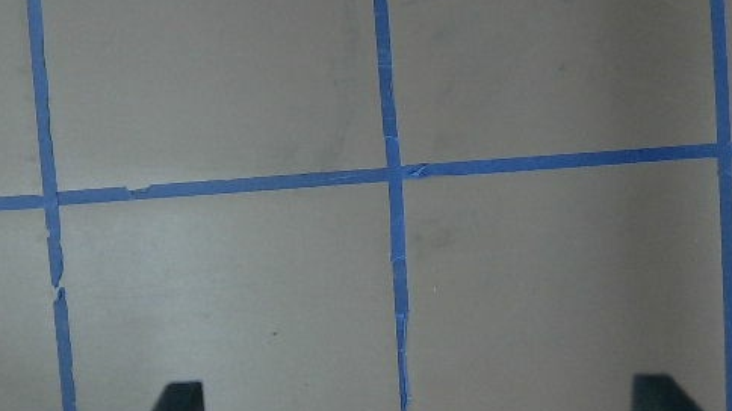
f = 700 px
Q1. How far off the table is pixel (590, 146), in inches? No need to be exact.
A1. ~0 inches.

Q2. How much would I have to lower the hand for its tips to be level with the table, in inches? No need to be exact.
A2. ~13 inches.

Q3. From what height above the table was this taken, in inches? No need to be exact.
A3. ~20 inches.

